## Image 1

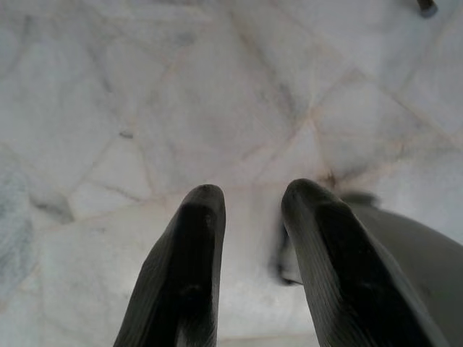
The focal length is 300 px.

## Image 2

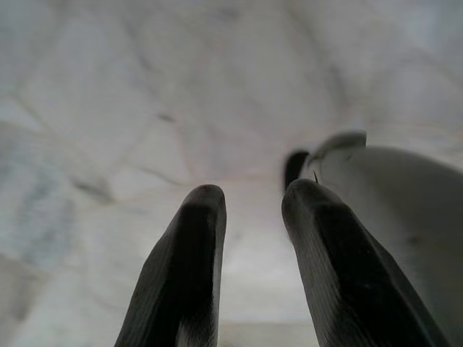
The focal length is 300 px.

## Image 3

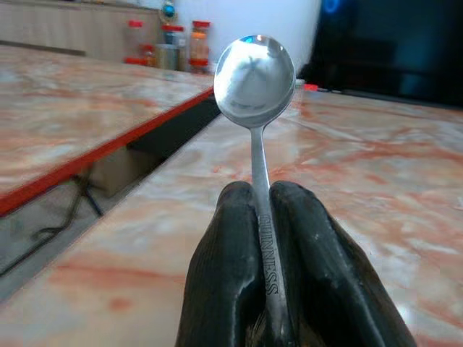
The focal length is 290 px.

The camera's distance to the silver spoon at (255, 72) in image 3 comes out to 5.7 inches.
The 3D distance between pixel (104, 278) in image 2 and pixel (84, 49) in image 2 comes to 23.3 inches.
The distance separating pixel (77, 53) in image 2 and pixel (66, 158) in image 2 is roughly 10.8 inches.
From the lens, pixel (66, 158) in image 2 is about 29.7 inches away.
